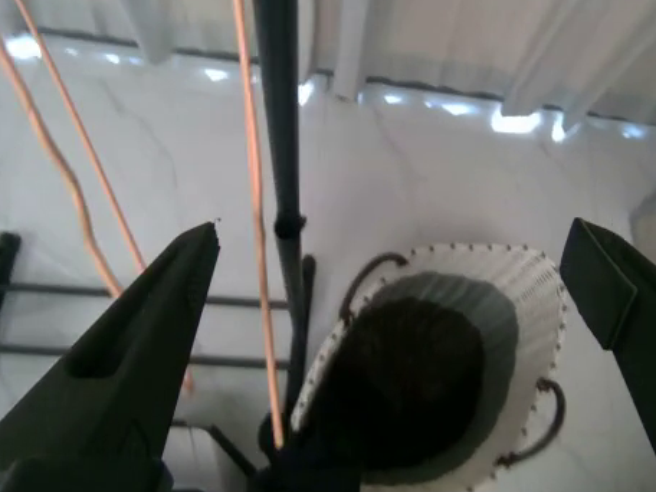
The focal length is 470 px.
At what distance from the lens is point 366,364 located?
1.09m

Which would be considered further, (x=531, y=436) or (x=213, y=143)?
(x=213, y=143)

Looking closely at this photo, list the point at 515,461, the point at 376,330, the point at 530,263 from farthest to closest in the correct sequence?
1. the point at 376,330
2. the point at 530,263
3. the point at 515,461

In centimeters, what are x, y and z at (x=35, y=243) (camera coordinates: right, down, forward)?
(-71.2, -0.5, 117.0)

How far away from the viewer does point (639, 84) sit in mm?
1223

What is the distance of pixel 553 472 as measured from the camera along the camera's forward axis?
1.05 metres

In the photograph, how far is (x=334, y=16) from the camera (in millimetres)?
1136

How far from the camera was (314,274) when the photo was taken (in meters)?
1.16

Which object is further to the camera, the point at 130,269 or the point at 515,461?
the point at 130,269

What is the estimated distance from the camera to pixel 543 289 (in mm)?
775

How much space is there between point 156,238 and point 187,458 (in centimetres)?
58.1

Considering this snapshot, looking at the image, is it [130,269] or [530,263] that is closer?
[530,263]

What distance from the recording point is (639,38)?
1031mm

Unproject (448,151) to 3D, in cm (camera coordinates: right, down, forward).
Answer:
(34.2, -26.8, 130.7)

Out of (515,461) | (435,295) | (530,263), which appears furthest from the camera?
(435,295)

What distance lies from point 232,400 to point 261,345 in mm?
137

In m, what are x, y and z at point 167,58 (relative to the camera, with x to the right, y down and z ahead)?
(-0.453, -0.533, 1.342)

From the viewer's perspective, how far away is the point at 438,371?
1.07m

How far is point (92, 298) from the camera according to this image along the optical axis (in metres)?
1.13

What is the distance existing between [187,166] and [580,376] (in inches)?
45.09

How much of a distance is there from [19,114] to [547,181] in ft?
4.77

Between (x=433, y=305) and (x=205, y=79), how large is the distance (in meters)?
0.90

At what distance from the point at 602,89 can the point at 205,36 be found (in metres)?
1.08
